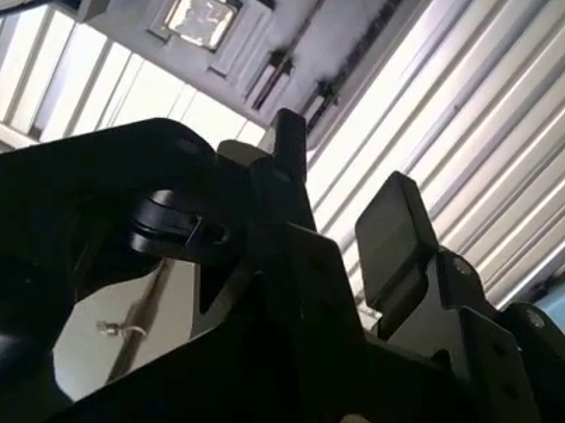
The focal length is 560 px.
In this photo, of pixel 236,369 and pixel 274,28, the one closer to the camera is pixel 236,369.
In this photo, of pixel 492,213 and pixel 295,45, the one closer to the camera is pixel 295,45.
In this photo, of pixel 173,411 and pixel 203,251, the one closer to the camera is pixel 173,411.
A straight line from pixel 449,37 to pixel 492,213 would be 14.0 centimeters long.
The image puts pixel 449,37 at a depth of 34.3 centimeters.
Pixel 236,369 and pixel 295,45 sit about 29.5 centimeters from each other.
